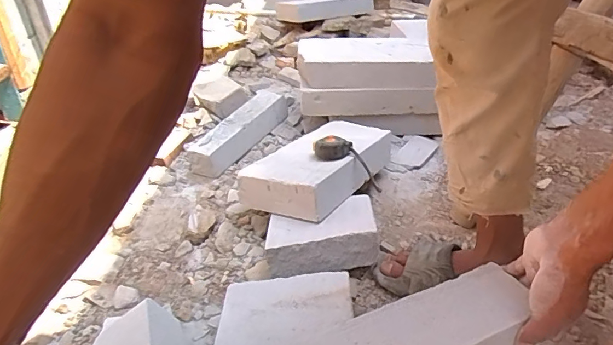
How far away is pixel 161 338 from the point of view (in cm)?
58.9

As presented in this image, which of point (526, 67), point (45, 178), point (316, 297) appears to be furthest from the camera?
point (316, 297)

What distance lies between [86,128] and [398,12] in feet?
7.378

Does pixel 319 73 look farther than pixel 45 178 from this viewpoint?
Yes

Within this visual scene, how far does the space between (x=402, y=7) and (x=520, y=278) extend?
2122mm

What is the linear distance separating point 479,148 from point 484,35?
0.156 metres

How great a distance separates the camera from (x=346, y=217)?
822 mm

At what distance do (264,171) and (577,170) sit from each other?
0.781 meters

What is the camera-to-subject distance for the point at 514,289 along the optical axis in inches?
18.41

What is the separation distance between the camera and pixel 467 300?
18.09 inches

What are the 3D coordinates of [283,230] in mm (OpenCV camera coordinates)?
(-41, 106, 796)

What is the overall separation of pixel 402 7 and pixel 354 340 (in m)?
2.235

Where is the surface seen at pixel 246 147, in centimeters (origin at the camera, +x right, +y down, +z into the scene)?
(-16.6, -7.0, 119.9)

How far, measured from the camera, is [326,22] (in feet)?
6.112

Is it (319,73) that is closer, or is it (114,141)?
(114,141)

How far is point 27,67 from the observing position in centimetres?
136.5

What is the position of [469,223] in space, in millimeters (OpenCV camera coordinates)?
(359, 110, 927)

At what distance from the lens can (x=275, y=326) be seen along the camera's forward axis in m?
0.633

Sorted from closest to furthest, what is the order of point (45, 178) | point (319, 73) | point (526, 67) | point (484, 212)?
point (45, 178) < point (526, 67) < point (484, 212) < point (319, 73)

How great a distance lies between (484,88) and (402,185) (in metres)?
0.558

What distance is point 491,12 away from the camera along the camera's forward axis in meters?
0.451

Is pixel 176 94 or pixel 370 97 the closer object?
pixel 176 94

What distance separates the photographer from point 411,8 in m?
2.317
